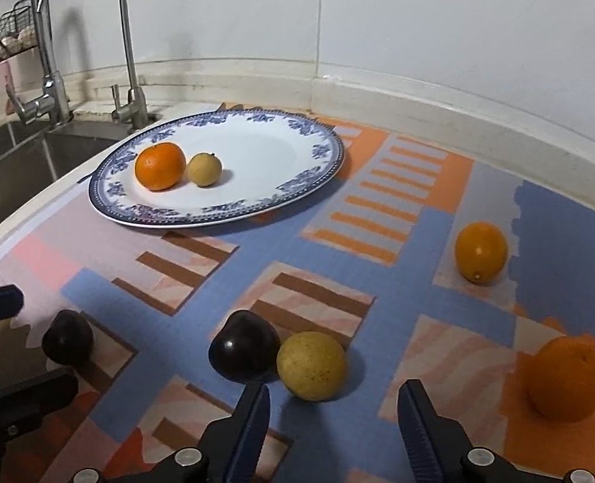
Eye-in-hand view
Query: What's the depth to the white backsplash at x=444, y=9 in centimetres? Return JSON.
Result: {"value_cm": 27.2}
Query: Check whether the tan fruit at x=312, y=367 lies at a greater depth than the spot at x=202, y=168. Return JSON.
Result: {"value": false}
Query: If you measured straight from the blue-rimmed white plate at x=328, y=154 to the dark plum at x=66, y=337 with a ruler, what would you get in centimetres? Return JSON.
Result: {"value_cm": 22.9}
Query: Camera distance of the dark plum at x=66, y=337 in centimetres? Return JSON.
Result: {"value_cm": 13.9}
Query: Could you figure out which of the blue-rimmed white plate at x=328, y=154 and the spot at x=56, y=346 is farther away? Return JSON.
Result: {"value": "blue-rimmed white plate at x=328, y=154"}
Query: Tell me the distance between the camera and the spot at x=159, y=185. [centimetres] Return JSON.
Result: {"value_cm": 25.9}
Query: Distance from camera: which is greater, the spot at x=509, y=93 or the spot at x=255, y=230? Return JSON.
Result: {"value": "spot at x=509, y=93"}
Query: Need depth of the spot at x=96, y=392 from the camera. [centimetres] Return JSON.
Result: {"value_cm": 13.7}
